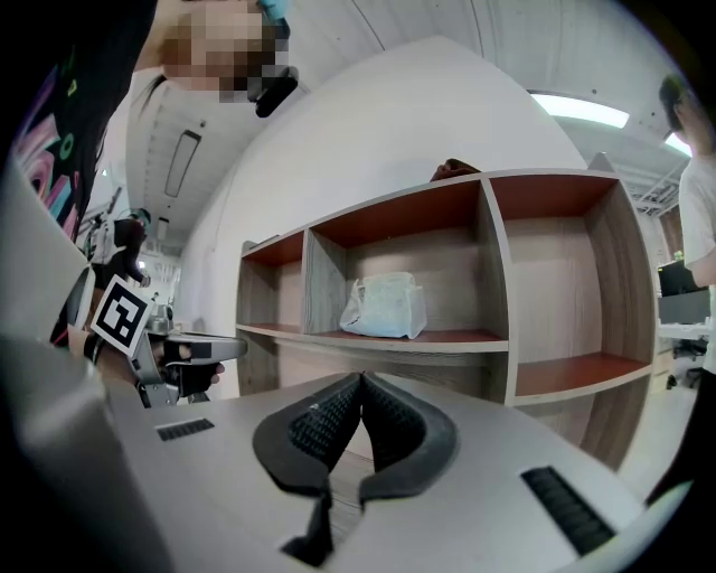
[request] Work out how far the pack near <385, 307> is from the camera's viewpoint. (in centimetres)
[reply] 23.8 cm or so.
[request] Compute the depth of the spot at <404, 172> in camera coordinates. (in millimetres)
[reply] The spot at <404, 172> sits about 380 mm away.
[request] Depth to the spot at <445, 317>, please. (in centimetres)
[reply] The depth is 29.9 cm.
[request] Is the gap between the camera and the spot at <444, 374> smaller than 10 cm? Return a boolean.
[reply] False
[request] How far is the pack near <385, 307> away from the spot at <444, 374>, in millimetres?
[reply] Around 190 mm, point to point.
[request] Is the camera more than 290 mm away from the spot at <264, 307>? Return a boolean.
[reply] True
